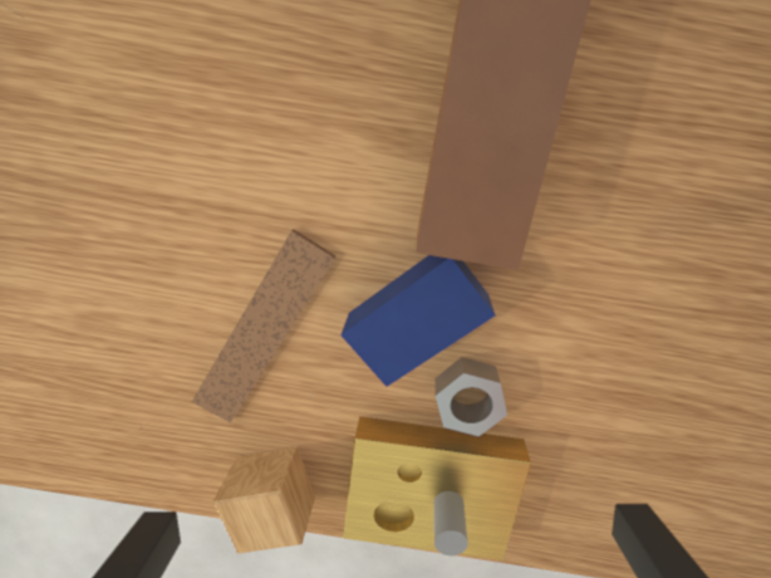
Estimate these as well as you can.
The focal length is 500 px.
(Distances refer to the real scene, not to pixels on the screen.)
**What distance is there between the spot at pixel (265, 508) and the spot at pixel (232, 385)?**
64 mm

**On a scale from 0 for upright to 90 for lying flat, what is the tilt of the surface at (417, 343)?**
90°

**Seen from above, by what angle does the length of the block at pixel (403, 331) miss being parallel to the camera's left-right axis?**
38°

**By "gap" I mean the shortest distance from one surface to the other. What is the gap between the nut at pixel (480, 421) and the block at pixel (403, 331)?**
20 mm

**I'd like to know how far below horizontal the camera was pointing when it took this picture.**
69°

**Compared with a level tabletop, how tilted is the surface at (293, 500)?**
90°

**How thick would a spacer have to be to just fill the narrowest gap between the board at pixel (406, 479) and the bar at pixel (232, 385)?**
56 mm

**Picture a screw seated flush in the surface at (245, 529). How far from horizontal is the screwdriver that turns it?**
90°

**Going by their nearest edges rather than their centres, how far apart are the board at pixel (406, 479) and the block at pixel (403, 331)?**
36 mm

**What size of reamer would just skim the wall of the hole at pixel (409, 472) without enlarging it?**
13 mm

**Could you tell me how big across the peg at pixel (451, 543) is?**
16 mm

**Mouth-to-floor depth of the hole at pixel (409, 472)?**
4 mm

